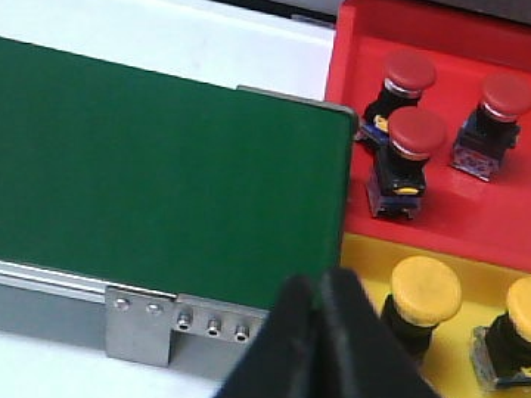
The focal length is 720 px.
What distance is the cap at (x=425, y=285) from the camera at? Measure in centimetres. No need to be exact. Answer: ~37 centimetres
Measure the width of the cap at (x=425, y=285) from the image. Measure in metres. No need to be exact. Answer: ~0.04 metres
